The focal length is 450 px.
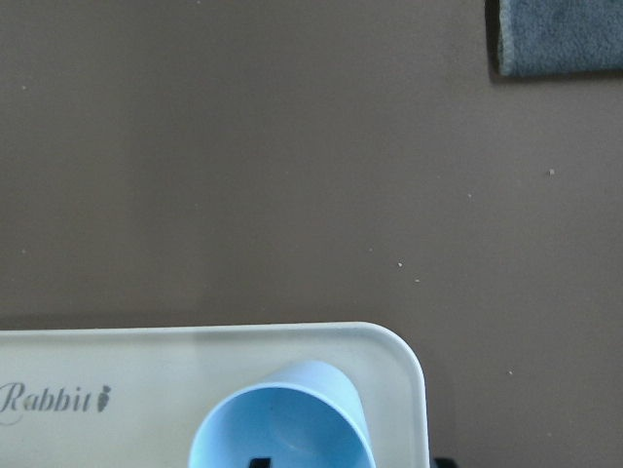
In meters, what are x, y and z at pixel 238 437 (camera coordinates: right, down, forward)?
(-0.037, 0.101, 0.222)

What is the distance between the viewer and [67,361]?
283mm

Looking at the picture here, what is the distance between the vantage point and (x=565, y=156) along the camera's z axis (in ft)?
0.803

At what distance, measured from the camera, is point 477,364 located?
0.813 feet

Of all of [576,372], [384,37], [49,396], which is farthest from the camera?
[49,396]

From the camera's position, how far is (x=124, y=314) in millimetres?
281

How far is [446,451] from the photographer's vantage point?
0.816 feet

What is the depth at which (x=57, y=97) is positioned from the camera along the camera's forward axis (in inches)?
11.54

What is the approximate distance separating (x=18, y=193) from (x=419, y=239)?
25.9cm

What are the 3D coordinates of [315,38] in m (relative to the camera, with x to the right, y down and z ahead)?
(0.002, -0.116, 0.268)

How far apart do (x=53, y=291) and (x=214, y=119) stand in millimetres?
151

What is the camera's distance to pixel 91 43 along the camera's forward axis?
0.954ft

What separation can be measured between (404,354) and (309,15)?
0.205 meters

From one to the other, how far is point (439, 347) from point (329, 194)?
0.349 ft

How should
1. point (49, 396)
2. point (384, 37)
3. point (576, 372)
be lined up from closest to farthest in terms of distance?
1. point (576, 372)
2. point (384, 37)
3. point (49, 396)

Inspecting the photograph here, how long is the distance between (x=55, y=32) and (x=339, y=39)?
0.188 meters

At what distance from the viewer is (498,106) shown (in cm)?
25.1

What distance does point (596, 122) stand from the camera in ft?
0.797

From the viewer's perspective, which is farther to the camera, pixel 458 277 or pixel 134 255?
pixel 134 255

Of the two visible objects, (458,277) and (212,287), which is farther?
(212,287)

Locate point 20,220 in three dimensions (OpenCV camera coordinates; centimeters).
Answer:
(-19.1, -0.8, 29.4)

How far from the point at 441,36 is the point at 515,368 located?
0.189 meters

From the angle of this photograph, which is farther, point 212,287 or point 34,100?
point 34,100
